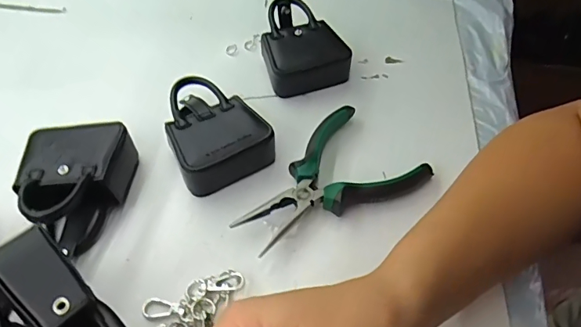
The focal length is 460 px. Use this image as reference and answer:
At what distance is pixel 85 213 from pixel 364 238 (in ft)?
0.696

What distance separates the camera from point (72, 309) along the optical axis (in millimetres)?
237

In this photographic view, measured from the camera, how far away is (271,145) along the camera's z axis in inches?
14.52

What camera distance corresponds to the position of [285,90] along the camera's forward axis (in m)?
0.433

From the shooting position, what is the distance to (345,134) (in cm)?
41.3

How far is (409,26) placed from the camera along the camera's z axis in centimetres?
54.1

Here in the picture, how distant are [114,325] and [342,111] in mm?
245

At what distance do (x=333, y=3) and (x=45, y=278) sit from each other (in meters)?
0.449

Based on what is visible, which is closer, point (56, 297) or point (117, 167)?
point (56, 297)

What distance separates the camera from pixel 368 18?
0.547 metres

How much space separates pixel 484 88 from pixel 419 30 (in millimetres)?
137

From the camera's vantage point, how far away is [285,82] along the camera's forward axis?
1.394 feet

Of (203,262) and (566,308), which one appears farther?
(566,308)

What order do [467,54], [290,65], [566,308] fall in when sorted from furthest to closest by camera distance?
[566,308], [467,54], [290,65]

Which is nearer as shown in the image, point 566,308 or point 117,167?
point 117,167

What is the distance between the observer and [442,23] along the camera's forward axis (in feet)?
1.773

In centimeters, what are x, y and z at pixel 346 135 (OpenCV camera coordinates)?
(5.0, -2.5, 41.4)

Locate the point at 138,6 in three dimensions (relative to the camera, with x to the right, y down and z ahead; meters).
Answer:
(-0.176, -0.181, 0.531)

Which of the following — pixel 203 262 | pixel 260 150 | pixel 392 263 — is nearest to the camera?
pixel 392 263

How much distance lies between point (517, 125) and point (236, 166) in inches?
8.15

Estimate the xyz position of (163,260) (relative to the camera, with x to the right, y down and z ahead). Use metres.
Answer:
(-0.091, 0.069, 0.329)

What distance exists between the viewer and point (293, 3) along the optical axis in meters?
0.462

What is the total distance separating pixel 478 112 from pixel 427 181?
0.103 metres
